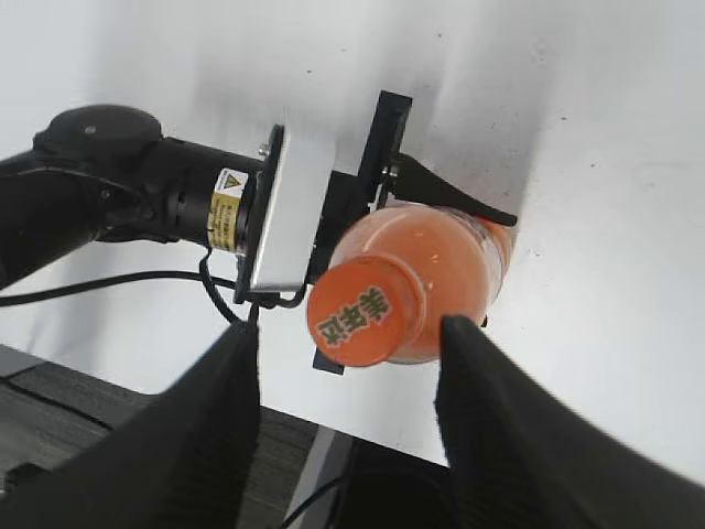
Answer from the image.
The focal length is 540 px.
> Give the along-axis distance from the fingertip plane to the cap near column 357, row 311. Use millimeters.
24 millimetres
